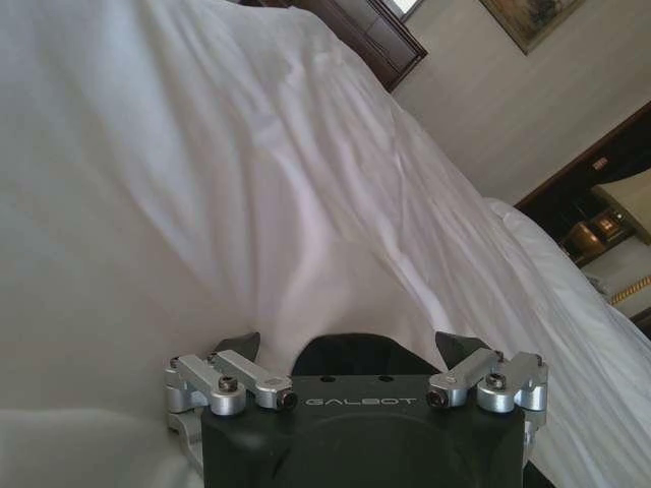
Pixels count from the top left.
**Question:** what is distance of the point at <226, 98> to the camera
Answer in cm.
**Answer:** 31.2

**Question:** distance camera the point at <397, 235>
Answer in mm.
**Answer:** 405

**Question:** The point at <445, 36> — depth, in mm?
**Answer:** 3048

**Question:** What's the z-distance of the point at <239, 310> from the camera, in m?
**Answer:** 0.179

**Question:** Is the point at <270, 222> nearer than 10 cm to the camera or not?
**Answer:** No.

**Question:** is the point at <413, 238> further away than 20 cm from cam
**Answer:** Yes.

